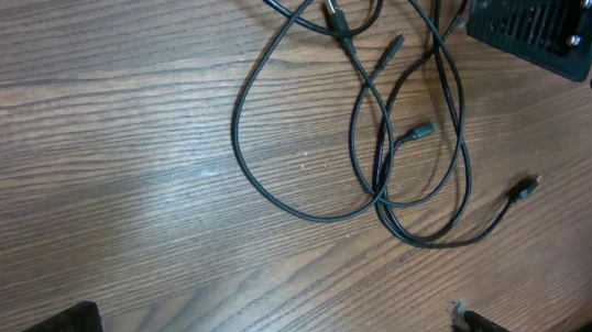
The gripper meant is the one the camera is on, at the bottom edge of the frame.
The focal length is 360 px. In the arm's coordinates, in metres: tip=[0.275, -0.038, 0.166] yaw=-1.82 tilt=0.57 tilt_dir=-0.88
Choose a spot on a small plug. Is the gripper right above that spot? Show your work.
Small plug: pixel (521, 191)
Spot straight below the gripper: (192, 242)
Error right in the picture: about 0.340 m
Error up in the picture: about 0.043 m
Picture right, in the arm's axes = (cos(yaw), sin(yaw)) = (cos(-1.82), sin(-1.82)) = (-0.247, -0.969)
Picture up, in the arm's axes = (-sin(yaw), cos(yaw)) = (0.969, -0.247)
Move = error right * picture right + error up * picture up = 0.340 * (-0.247, -0.969) + 0.043 * (0.969, -0.247) = (-0.042, -0.340) m
Goal = tip + move = (0.275, -0.038) + (-0.042, -0.340) = (0.233, -0.378) m
Distance to move = sqrt((-0.042)^2 + (-0.340)^2) = 0.343 m
Lined up (within 0.02 m)? 0.343 >= 0.02, so no
